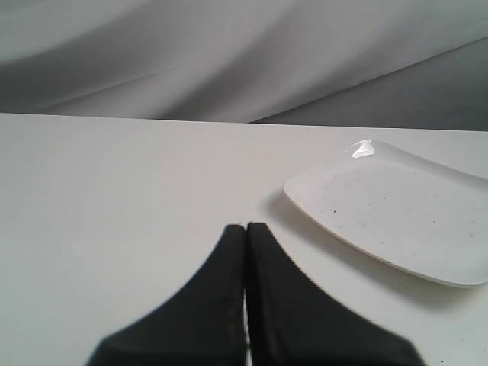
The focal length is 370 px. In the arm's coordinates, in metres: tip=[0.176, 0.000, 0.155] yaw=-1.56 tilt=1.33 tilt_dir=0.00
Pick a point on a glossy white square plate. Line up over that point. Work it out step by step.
Glossy white square plate: at (396, 210)
Going straight down, the gripper lands: below the image
Offset right in the image ≈ 0.183 m
Offset up in the image ≈ 0.250 m
Image right, in the arm's axes = (cos(yaw), sin(yaw)) = (cos(-1.56), sin(-1.56)) = (0.011, -1.000)
Image up, in the arm's axes = (-sin(yaw), cos(yaw)) = (1.000, 0.011)
Move = offset right × image right + offset up × image up = 0.183 × (0.011, -1.000) + 0.250 × (1.000, 0.011) = (0.252, -0.180) m
Target = tip + move = (0.176, 0.000) + (0.252, -0.180) = (0.428, -0.180) m
Distance to move = √(0.252² + (-0.180)²) = 0.310 m
Lined up before the move (within 0.02 m)? 0.310 ≥ 0.02, so no
